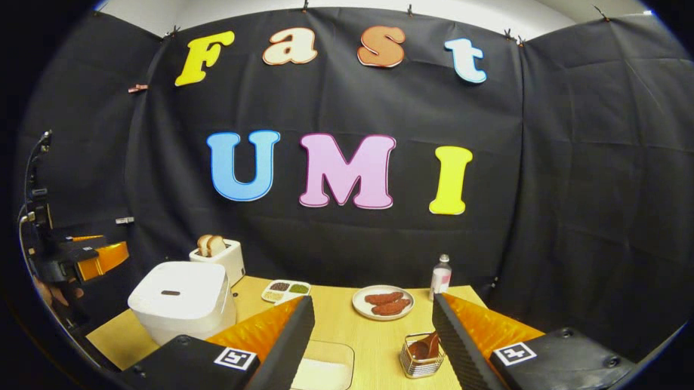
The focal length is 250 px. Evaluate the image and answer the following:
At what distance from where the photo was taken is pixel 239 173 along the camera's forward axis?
0.90 metres

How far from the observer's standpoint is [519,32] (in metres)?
0.77

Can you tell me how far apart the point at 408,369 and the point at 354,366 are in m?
0.13

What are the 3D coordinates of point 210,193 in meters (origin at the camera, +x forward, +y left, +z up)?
(0.892, 0.572, 0.004)

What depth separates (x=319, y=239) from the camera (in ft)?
3.05

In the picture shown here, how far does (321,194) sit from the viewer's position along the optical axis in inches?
35.65

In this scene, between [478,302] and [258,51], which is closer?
[478,302]

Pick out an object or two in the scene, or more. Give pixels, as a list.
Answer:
- rice tray [322,374]
- wire chopstick holder [421,359]

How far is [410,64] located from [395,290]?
98.9cm

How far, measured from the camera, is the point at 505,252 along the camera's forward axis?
0.89 meters

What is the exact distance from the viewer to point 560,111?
2.006 ft

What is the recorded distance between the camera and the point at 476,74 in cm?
81.0

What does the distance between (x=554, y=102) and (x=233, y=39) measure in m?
1.44

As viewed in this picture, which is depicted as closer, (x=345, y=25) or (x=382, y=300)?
(x=382, y=300)

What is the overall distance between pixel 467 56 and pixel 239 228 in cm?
130.5

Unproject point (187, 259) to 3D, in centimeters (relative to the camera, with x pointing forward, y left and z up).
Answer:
(88.5, 73.3, -33.3)

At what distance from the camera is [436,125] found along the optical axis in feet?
2.79

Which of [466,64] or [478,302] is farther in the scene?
[466,64]
